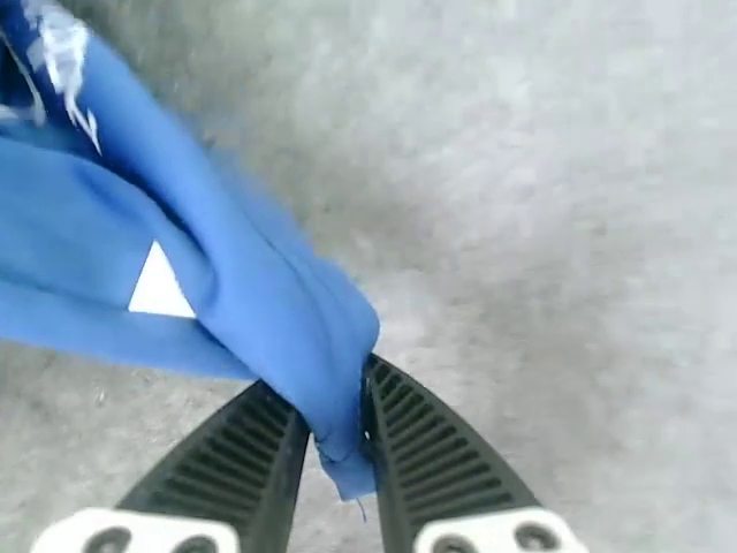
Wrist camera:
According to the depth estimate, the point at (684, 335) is 31 centimeters from the camera.
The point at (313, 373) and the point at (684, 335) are 27 centimeters apart.
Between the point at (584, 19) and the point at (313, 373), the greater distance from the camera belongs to the point at (584, 19).
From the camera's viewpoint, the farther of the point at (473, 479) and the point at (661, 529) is the point at (661, 529).
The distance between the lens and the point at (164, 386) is 25 centimeters.
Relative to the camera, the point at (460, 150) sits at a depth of 26 centimeters.
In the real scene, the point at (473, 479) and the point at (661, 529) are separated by 32 centimeters, point to point.
